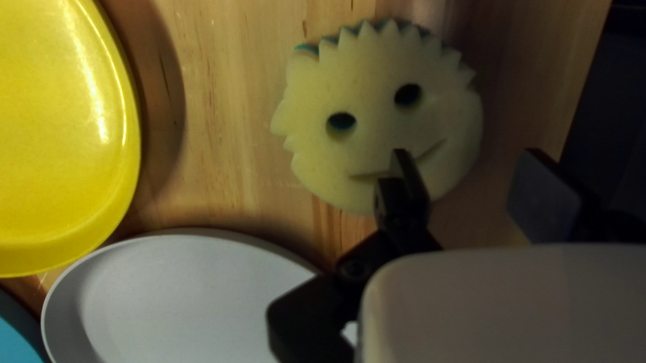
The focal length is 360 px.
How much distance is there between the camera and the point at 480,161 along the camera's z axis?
0.727 feet

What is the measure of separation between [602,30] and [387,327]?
0.684 ft

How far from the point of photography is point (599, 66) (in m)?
0.28

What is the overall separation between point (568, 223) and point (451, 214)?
0.366 ft

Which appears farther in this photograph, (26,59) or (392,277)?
(26,59)

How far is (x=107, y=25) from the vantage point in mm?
176

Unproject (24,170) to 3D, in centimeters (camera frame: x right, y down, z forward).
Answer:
(-18.6, -0.6, 22.6)

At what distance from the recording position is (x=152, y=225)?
0.813 ft

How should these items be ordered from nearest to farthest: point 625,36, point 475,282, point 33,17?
point 475,282, point 33,17, point 625,36

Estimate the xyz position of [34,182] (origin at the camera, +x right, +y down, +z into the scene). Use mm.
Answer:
(-183, 1, 229)

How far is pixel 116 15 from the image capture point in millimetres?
185

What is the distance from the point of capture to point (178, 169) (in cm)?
22.7

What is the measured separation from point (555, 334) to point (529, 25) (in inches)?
6.95

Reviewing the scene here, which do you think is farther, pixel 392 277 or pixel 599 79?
pixel 599 79

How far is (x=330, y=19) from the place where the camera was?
184mm

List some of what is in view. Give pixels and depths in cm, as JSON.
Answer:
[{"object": "yellow plate", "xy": [61, 134], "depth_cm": 21.3}]

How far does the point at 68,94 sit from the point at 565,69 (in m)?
0.28

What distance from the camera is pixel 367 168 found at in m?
0.18
